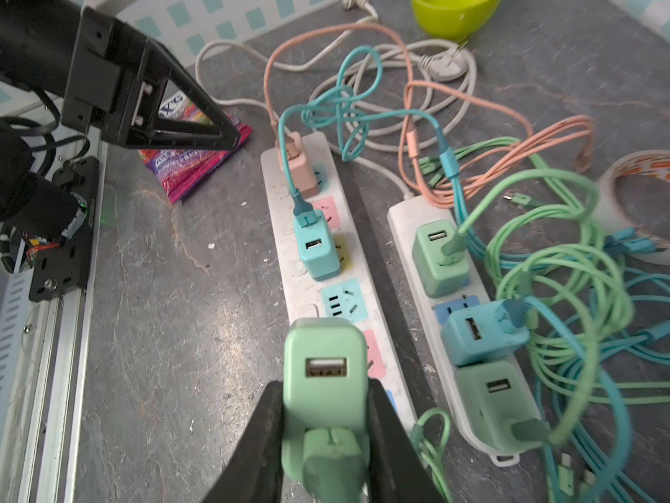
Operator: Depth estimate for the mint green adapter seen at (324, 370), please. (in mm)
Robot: 86 mm
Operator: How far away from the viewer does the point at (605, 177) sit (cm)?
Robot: 25.1 cm
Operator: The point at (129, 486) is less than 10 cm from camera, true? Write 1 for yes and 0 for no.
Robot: 0
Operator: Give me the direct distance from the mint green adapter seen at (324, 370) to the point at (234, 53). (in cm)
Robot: 52.1 cm
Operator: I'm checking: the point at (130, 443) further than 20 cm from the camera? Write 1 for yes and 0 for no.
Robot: 1
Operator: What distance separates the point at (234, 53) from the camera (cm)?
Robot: 44.9 cm
